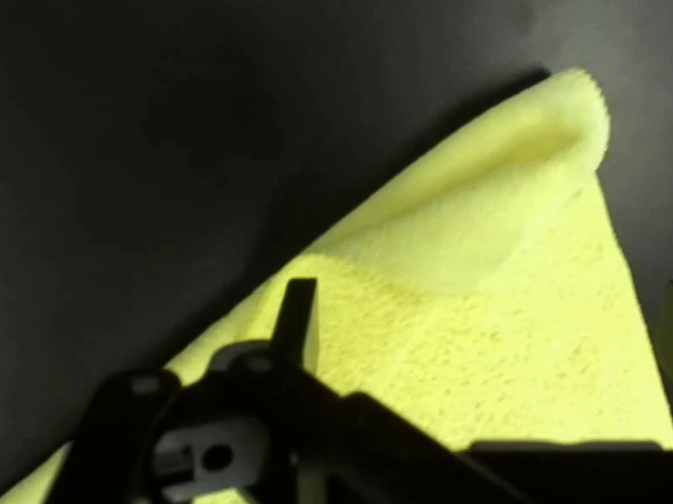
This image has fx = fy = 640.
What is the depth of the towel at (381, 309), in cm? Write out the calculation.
True size: about 15.7 cm
Edge pixels: (183, 351), (623, 258)
Apparent size = sqrt((623 - 183)^2 + (351 - 258)^2) = 450 px
Depth = focal length * true size / apparent size = 640 * 15.7 / 450 = 22.3 cm
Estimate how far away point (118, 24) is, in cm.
17.9
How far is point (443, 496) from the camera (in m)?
0.08
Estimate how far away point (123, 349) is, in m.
0.21
